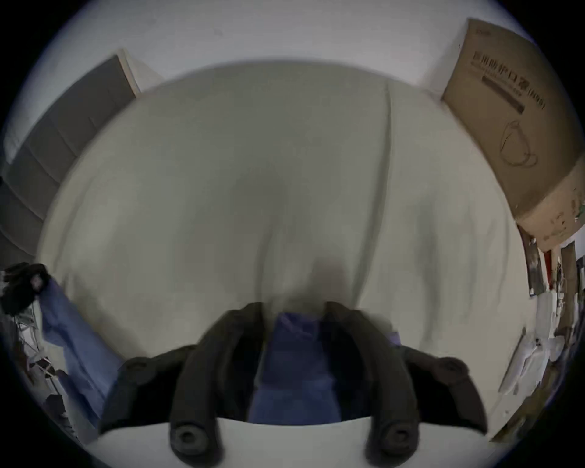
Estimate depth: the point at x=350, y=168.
Somewhere near 16 cm.

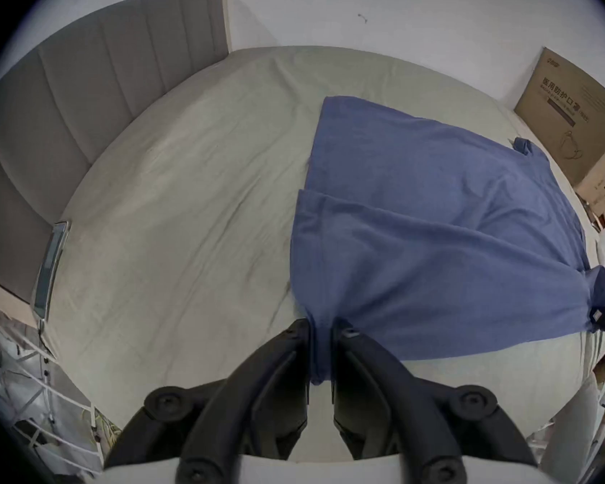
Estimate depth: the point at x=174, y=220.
Somewhere near 19 cm.

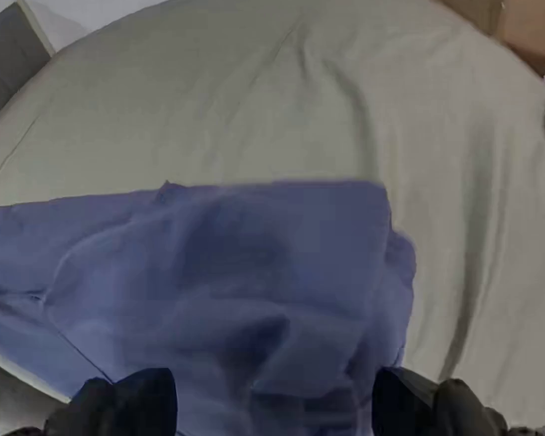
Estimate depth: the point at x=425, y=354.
Somewhere near 14 cm.

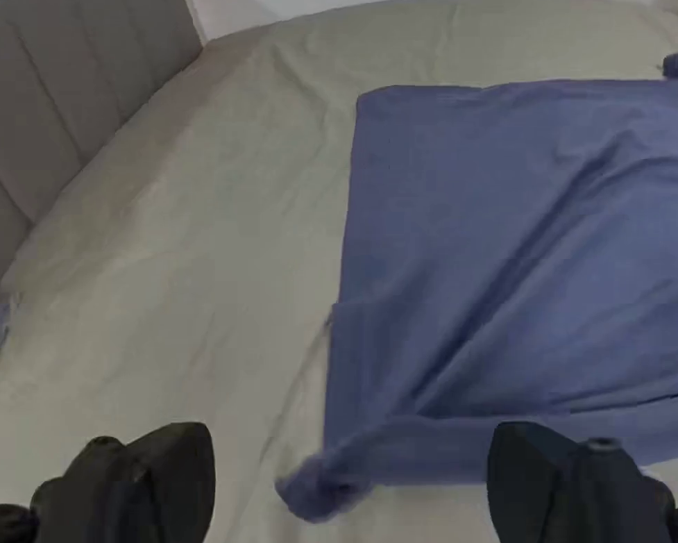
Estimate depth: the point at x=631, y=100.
Somewhere near 37 cm.

